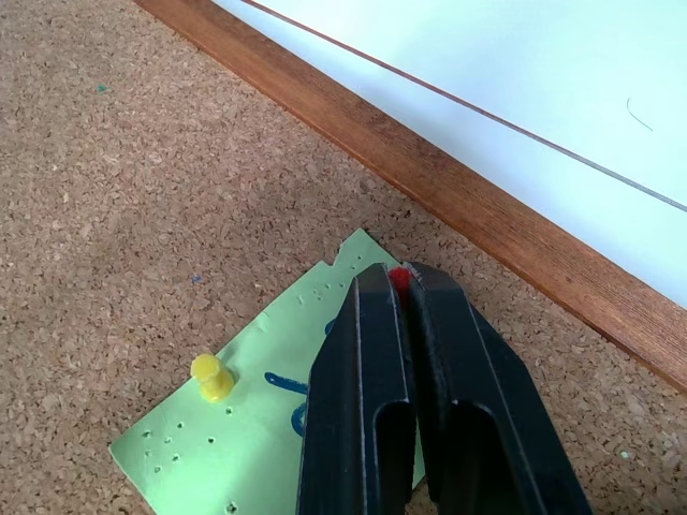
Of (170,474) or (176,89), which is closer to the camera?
(170,474)

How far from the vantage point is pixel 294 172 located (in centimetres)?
12.4

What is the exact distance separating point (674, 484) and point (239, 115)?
14.6 cm

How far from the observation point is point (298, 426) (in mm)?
93

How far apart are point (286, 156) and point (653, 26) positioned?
0.159 meters

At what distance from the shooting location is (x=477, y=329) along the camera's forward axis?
0.234ft

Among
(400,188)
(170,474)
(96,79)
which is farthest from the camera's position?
(96,79)

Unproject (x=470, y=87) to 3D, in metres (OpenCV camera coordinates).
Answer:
(0.047, -0.061, 0.149)

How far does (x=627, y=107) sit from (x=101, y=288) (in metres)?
0.177

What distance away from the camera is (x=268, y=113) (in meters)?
0.134

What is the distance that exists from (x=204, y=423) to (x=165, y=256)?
44 mm

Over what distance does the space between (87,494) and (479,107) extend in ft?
0.506

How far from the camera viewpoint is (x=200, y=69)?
0.469 feet

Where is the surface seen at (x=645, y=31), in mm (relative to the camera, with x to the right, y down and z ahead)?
(121, -89, 164)

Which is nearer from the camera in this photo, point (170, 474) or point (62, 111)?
point (170, 474)

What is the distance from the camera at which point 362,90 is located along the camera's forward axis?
0.479 feet

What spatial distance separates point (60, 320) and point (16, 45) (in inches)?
4.35

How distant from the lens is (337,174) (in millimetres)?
124

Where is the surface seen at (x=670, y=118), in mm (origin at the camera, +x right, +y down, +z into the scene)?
(115, -48, 143)

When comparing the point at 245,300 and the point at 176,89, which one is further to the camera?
the point at 176,89

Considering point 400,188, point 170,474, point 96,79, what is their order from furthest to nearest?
point 96,79
point 400,188
point 170,474

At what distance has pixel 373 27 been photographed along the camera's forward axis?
16.3cm

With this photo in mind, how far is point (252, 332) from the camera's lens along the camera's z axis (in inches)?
4.02
